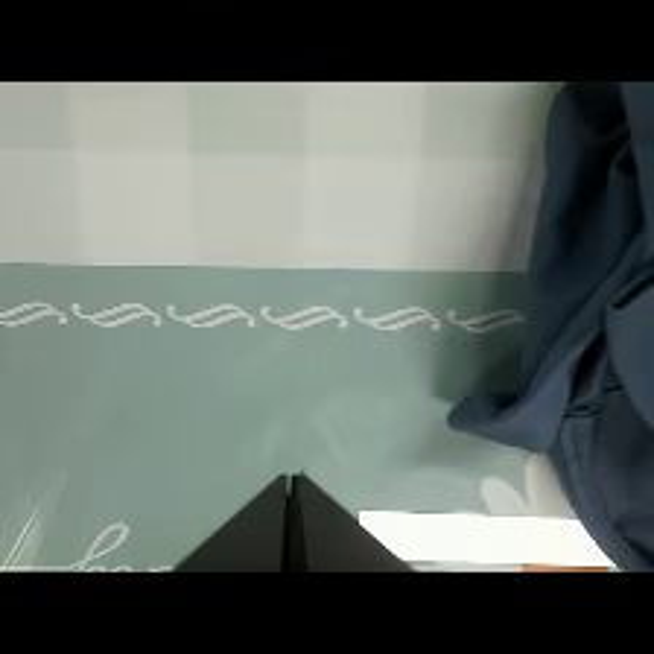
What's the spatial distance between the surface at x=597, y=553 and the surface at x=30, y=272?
It's about 0.278 m.
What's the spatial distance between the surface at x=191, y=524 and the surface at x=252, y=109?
It's about 0.182 m.
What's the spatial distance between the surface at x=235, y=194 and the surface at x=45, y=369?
It's about 0.108 m.
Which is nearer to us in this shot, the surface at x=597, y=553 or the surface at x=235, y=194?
Going with the surface at x=235, y=194.
